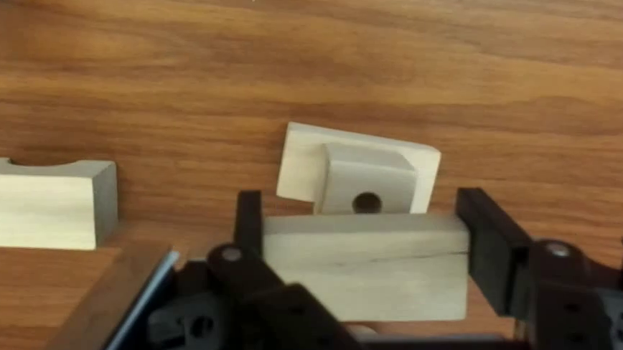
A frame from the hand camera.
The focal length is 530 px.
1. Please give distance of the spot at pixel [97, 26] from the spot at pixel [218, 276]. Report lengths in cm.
14
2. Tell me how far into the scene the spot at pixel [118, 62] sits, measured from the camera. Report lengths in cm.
21
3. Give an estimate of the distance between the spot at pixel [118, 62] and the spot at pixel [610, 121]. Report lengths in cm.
20
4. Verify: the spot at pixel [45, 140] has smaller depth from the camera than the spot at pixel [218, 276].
Nope.
